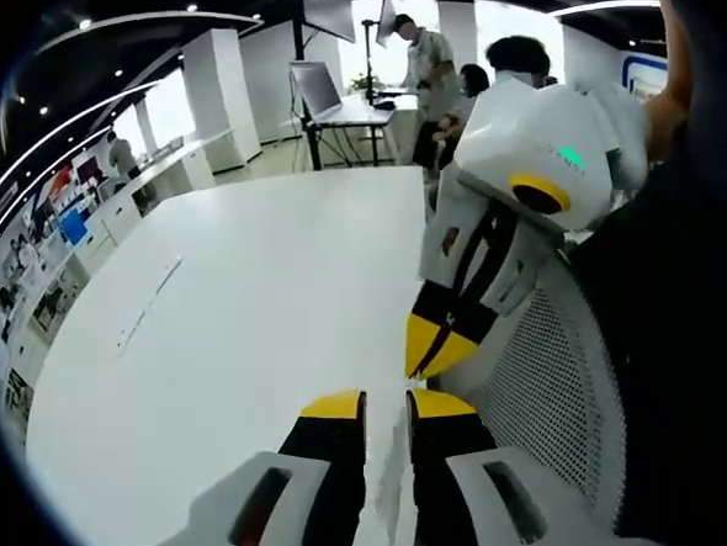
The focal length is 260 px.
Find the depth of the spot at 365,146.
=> Roughly 278.9 cm
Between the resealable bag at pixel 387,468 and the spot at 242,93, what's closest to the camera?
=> The resealable bag at pixel 387,468
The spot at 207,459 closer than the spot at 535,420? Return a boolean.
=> False
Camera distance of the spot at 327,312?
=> Roughly 37.4 cm
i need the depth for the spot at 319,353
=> Roughly 32.5 cm
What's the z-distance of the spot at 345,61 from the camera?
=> Roughly 320.6 cm
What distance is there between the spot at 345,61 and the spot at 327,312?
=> Roughly 449.9 cm
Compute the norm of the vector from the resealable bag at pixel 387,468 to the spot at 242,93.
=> Roughly 497.8 cm
